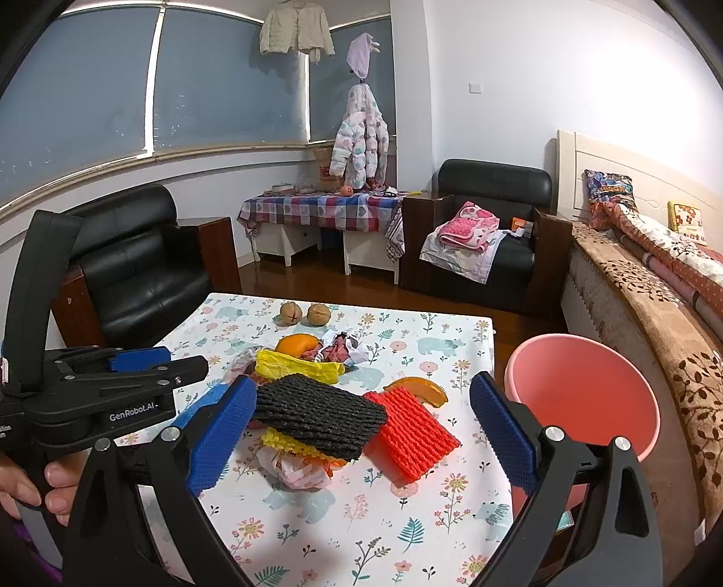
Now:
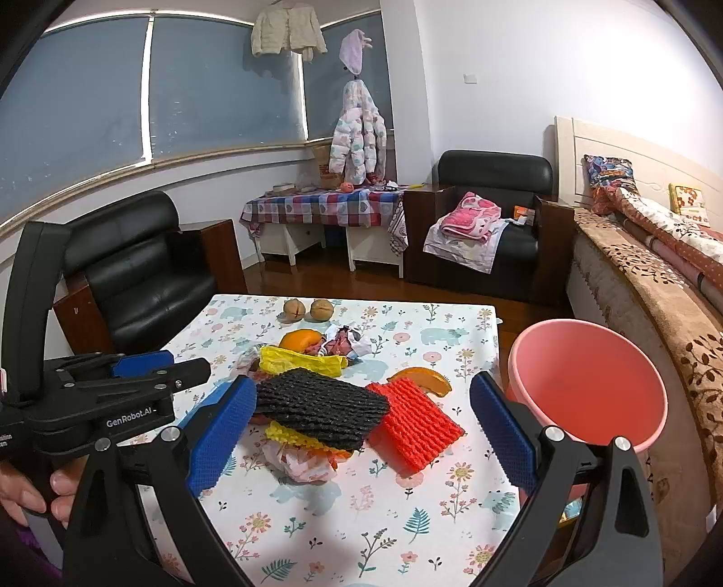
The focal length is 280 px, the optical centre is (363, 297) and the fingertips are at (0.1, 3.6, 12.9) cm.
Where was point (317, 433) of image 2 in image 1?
[315, 442]
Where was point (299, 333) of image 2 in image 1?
[296, 337]
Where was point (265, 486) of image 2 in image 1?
[258, 492]
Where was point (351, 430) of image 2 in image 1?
[350, 440]
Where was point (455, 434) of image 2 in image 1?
[450, 445]
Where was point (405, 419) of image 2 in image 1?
[401, 429]
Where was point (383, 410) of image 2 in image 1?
[381, 420]
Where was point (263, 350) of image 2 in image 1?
[259, 353]
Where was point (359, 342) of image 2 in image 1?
[356, 350]
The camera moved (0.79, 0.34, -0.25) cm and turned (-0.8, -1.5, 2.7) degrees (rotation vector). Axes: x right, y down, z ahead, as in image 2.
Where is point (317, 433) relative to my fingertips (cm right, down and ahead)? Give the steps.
Match in image 1: (315, 442)
Lens distortion: noticeable, but triangulation still works here
Without the rotation = (315, 442) rotated by (0.8, 1.5, -2.7) degrees = (330, 438)
Parallax in x = 330 − 317 = 13 px
Pixels from centre = 330 − 363 = -33 px
Depth = (focal length × move right − pixels from centre × move ahead) / parallax = (280 × 0.79 − (-33) × (-0.25)) / 13 = (221.2 − 8.25) / 13 = 212.95 / 13 = 16.4 cm
Right of the camera ≈ -2.9 cm
Down from the camera ≈ 8.8 cm
From the fingertips = (right, down, depth) − fingertips = (-2.9, 8.8, 16.4) − (0.1, 3.6, 12.9) = (-3.0, 5.2, 3.5) cm
If I closed now, would that point be between the fingertips? no
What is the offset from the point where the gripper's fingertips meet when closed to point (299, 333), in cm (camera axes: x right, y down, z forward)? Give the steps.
Match in image 1: (296, 337)
Lens distortion: small
Without the rotation = (296, 337) rotated by (0.8, 1.5, -2.7) degrees = (306, 336)
Parallax in x = 306 − 299 = 7 px, too small to triangulate
Estimated depth ≈ 33.5 cm
Right of the camera = (x − centre x) × depth / focal length = (299 − 363) × 33.5 / 280 = -7.7 cm
Down from the camera = (y − centre y) × depth / focal length = (333 − 297) × 33.5 / 280 = 4.3 cm
From the fingertips = (right, down, depth) − fingertips = (-7.7, 4.3, 33.5) − (0.1, 3.6, 12.9) = (-7.8, 0.7, 20.6) cm
If I closed now, would that point be between the fingertips? no
